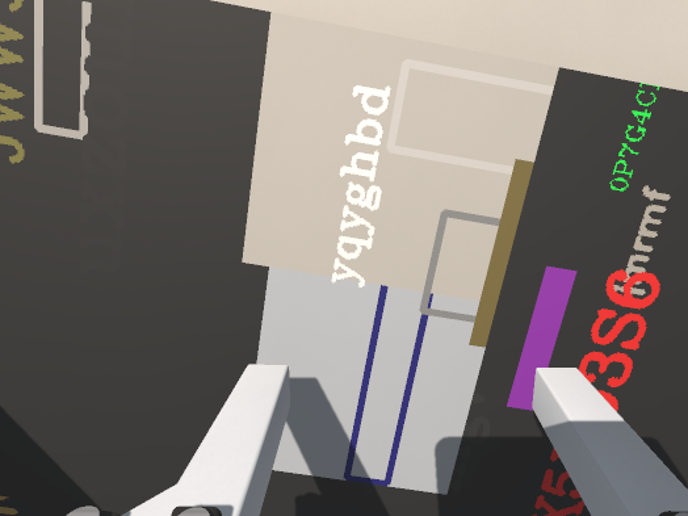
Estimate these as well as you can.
How far off is pixel (x=390, y=95) from whoever took this picture?
Answer:
0.111 m
How far off is pixel (x=152, y=129) from whoever took this picture?
Answer:
0.115 m
How far off is pixel (x=569, y=58) from whoever took this picture?
Answer:
0.115 m
How far off is the book at (x=355, y=269) from whoever took this picture?
Answer:
0.123 m
How far off is pixel (x=672, y=21) from whoever took this picture?
Answer:
0.111 m
How far off is pixel (x=364, y=58) from whoever took this picture?
Answer:
0.108 m
